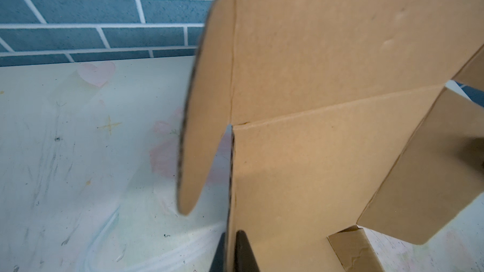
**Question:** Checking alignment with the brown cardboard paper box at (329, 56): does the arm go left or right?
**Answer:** Looks like right.

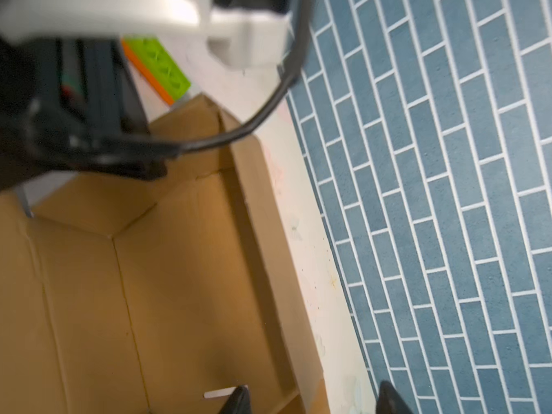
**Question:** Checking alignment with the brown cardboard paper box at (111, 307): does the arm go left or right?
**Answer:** Looks like left.

